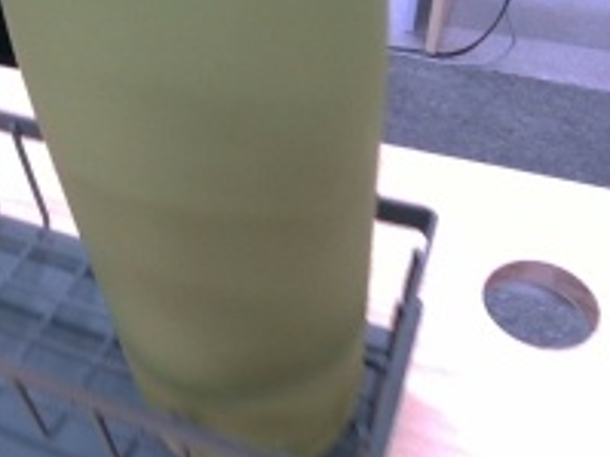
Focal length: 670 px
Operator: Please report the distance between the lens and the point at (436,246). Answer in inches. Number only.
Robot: 13.1
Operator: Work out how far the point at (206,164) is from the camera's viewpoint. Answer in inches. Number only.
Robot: 5.1
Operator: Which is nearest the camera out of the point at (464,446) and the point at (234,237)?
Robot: point at (234,237)
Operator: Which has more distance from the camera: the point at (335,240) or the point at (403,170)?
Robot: point at (403,170)
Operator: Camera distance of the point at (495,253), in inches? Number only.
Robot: 13.0
